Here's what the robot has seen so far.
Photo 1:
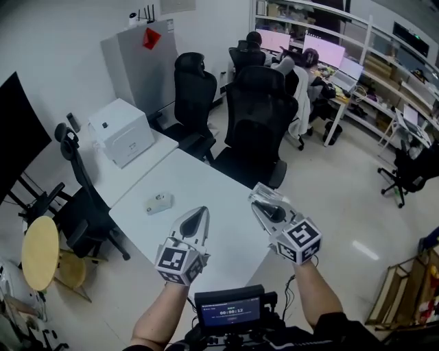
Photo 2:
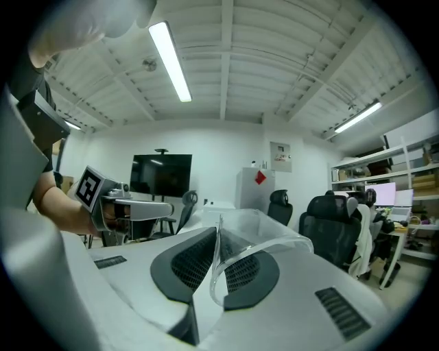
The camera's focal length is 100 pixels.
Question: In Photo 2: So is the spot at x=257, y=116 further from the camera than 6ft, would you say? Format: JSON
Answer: {"result": true}

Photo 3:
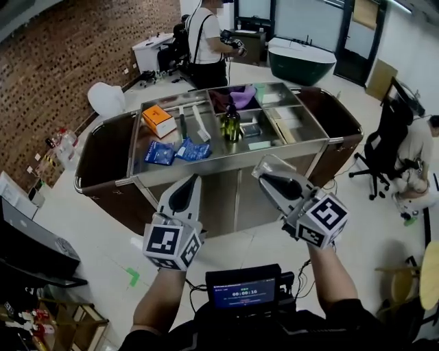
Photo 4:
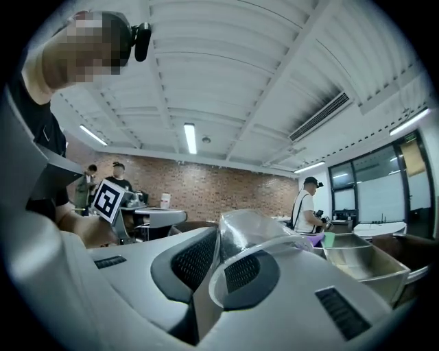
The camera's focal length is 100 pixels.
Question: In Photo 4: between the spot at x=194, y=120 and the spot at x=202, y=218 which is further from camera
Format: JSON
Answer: {"result": "spot at x=202, y=218"}

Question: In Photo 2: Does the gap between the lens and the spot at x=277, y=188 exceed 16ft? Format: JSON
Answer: {"result": false}

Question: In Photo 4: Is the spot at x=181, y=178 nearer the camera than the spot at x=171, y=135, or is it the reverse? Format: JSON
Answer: {"result": "spot at x=171, y=135"}

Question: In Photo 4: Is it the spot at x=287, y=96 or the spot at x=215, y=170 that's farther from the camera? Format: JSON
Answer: {"result": "spot at x=215, y=170"}

